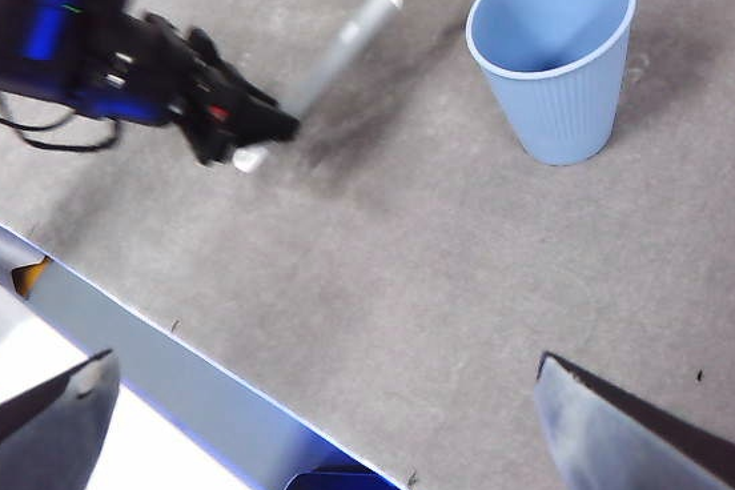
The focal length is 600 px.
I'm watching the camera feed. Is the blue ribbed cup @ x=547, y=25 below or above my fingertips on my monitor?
Above
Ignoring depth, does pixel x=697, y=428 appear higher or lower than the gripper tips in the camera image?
Lower
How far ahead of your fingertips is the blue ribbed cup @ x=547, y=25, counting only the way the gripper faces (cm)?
25.6 cm
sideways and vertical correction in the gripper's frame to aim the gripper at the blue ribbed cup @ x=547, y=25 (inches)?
Right by 4.9 in, then up by 2.6 in
